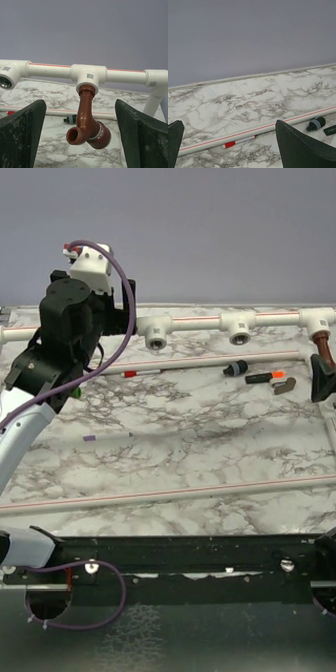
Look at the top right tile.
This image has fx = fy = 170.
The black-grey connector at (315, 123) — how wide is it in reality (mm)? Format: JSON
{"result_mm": 35}
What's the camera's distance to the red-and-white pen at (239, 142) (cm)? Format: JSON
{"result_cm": 53.5}
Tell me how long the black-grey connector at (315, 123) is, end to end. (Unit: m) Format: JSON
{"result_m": 0.069}
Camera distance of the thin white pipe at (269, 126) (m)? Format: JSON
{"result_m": 0.561}
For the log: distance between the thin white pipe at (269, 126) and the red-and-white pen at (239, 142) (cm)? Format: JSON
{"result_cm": 11.5}
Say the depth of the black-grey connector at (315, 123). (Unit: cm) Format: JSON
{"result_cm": 53.2}
